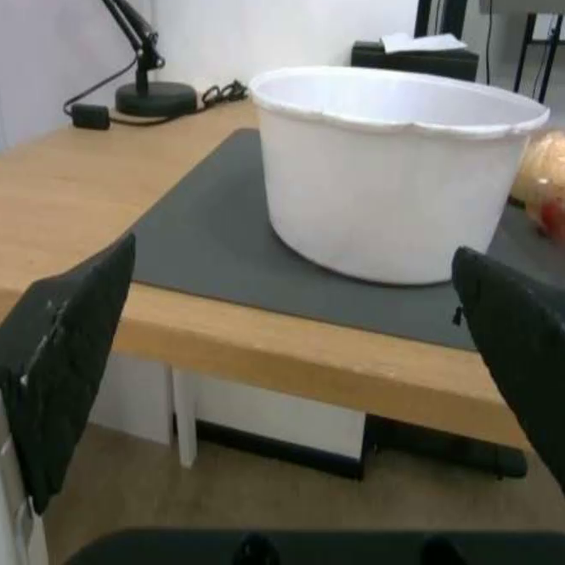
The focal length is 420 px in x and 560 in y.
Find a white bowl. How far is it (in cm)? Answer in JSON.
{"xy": [389, 166], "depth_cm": 26.3}
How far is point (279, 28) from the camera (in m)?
0.87
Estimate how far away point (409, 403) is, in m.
0.24
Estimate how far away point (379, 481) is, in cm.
114.8
